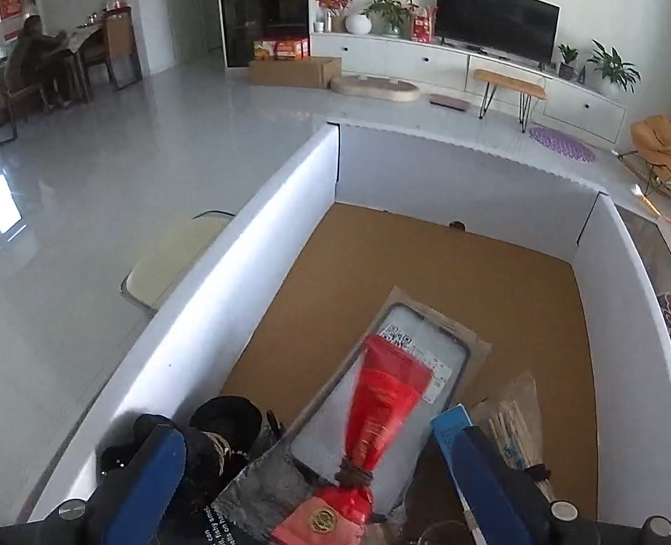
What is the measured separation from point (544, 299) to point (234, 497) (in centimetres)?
31.3

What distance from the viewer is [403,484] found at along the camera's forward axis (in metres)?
0.178

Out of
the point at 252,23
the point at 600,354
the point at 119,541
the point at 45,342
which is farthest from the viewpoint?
the point at 252,23

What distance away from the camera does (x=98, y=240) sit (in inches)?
53.01

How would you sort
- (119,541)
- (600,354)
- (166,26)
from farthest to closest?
(166,26) > (600,354) > (119,541)

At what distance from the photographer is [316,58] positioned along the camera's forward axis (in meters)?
2.598

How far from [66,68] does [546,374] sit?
4.495 m

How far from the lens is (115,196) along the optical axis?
1.588 meters

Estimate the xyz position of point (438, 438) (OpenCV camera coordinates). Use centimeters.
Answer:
(5.9, 9.0, 19.4)

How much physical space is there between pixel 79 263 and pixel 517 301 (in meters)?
1.469

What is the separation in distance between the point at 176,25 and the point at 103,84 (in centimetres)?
101.9

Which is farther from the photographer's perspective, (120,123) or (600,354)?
(120,123)

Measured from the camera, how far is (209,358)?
0.219m

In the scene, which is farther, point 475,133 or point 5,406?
point 475,133

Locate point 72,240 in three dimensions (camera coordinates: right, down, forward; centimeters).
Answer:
(-110.3, -17.8, 135.8)

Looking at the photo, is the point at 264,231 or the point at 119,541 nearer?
the point at 119,541

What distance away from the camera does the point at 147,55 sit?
3314 mm

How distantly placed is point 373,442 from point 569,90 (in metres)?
2.971

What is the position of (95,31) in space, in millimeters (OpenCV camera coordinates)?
(-2292, -2542, 2742)

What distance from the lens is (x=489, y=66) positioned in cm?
231.6

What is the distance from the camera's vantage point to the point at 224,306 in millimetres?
226

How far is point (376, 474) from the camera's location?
18.1cm

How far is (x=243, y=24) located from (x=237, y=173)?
203.1 cm
